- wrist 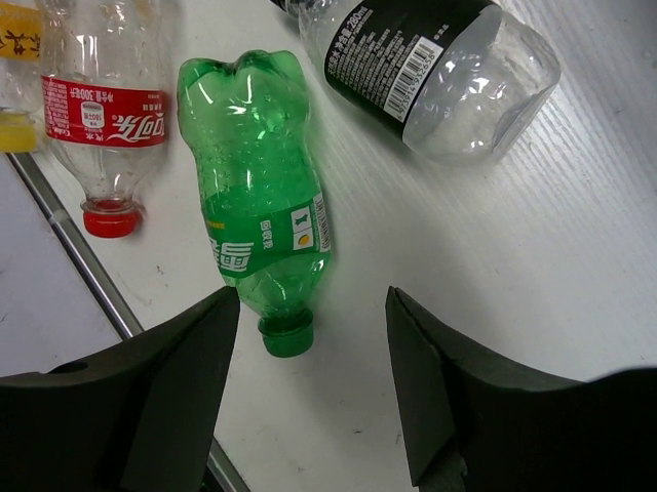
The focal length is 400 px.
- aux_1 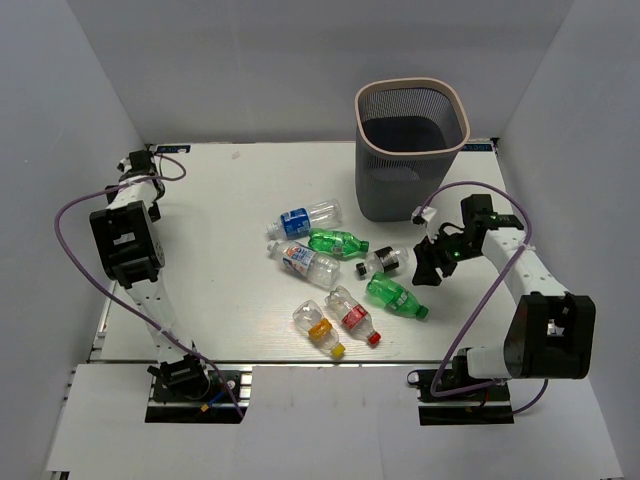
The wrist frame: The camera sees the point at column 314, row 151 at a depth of 22.7 centimetres.
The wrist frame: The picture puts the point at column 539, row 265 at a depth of 20.3 centimetres.
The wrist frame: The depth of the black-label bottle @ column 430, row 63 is 14.2 centimetres.
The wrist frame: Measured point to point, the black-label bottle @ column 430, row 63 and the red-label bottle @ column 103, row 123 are 17.0 centimetres apart.
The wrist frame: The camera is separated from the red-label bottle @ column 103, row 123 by 21.1 centimetres.
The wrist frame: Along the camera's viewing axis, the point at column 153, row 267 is 27.9 centimetres out.
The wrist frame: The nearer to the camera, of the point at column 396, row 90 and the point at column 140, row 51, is the point at column 396, row 90.
